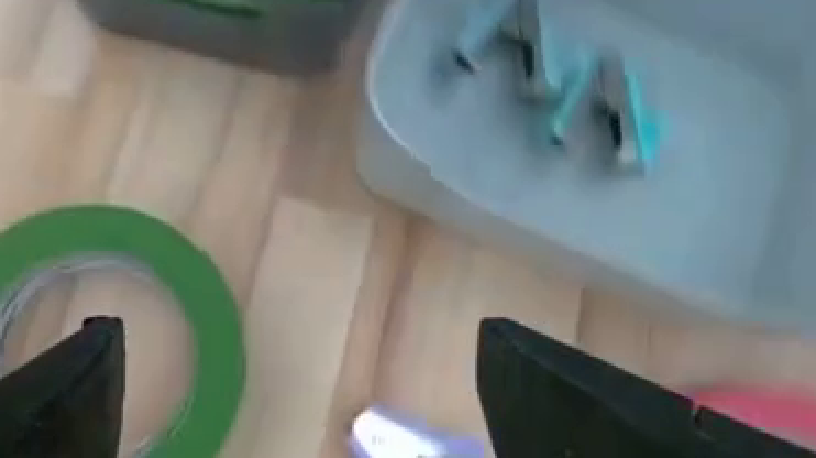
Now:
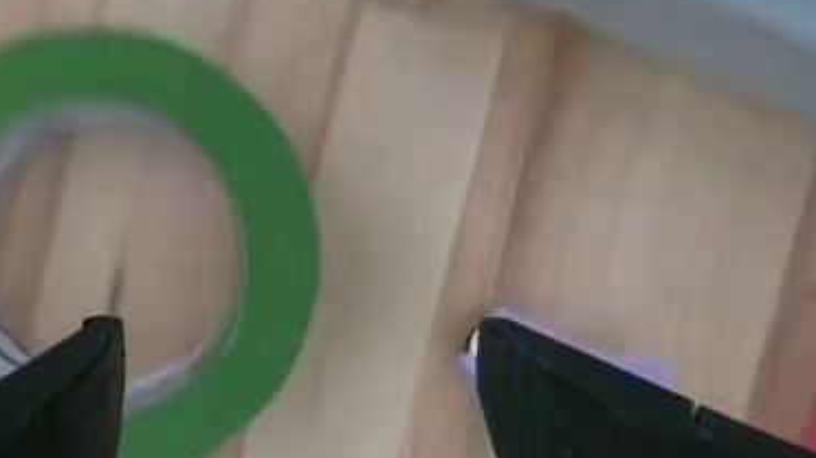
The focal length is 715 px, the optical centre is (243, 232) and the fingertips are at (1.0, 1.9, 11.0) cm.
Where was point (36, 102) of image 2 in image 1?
[54, 252]
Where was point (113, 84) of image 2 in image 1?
[111, 242]
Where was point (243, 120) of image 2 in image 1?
[196, 267]
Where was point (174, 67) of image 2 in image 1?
[151, 231]
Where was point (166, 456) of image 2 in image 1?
out of view
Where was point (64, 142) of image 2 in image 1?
[71, 279]
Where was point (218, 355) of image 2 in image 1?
[174, 430]
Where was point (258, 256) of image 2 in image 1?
[204, 358]
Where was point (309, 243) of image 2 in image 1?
[239, 354]
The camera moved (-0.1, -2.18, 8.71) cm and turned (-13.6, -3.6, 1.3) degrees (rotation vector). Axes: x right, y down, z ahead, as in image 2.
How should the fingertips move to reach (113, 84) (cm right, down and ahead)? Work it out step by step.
Match in image 1: (111, 242)
Lens distortion: small
Without the rotation = (111, 242) rotated by (13.6, 3.6, -1.3) degrees = (153, 73)
Disparity in x = 153 - 113 = 40 px
Pixels from centre = 153 - 243 = -90 px
Depth = (focal length · move right - pixels from centre · move ahead) / disparity = (715 · (-0.1) - (-90) · 8.71) / 40 = (-71.5 - (-783.9)) / 40 = 712.4 / 40 = 17.8 cm
Right of the camera = (x - centre x) · depth / focal length = (113 - 243) · 17.8 / 715 = -3.2 cm
Down from the camera = (y - centre y) · depth / focal length = (84 - 232) · 17.8 / 715 = -3.7 cm
Offset = (right, down, depth) - fingertips = (-3.2, -3.7, 17.8) - (1.0, 1.9, 11.0) = (-4.2, -5.6, 6.8) cm
Between the fingers? no
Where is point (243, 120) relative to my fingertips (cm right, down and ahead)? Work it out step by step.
Match in image 1: (196, 267)
Lens distortion: small, but the parallax is too slight for a reliable depth
Depth by eye ≈ 17.4 cm
Right of the camera = (x - centre x) · depth / focal length = (243 - 243) · 17.4 / 715 = 0.0 cm
Down from the camera = (y - centre y) · depth / focal length = (120 - 232) · 17.4 / 715 = -2.7 cm
Offset = (right, down, depth) - fingertips = (0.0, -2.7, 17.4) - (1.0, 1.9, 11.0) = (-1.0, -4.6, 6.4) cm
Between the fingers? no
